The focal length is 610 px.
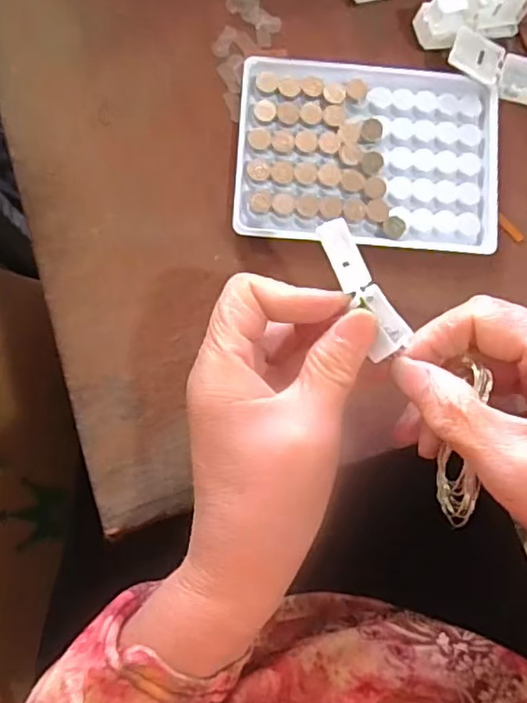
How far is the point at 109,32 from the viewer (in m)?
0.334

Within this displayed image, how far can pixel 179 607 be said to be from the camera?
22.4cm

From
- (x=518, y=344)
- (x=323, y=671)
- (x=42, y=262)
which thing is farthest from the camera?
(x=42, y=262)

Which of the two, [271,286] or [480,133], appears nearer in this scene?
[271,286]

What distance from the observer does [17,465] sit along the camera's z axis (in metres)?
0.535

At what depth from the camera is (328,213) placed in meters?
0.302

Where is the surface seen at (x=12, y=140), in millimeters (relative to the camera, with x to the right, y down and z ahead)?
(-125, -105, 317)

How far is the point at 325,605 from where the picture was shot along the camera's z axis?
40.7 cm

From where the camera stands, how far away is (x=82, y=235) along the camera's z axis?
0.307m

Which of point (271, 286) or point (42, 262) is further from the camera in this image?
point (42, 262)

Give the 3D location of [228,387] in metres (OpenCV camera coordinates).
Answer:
(-0.012, 0.013, 0.218)

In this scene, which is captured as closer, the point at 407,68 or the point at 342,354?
the point at 342,354

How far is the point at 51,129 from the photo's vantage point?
31.5 cm

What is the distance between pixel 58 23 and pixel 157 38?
5.2 centimetres

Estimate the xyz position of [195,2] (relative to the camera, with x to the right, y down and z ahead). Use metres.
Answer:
(-0.035, -0.184, 0.336)

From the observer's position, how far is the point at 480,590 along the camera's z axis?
52.0 centimetres

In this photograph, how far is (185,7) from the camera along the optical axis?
336 mm

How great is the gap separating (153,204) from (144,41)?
0.298ft

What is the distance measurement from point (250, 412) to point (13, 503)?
0.394 metres

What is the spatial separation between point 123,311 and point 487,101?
21.4cm

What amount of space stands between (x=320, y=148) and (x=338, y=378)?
13.8 cm

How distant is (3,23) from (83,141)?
0.081 meters

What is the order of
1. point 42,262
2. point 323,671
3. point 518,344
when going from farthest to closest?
point 42,262 → point 323,671 → point 518,344
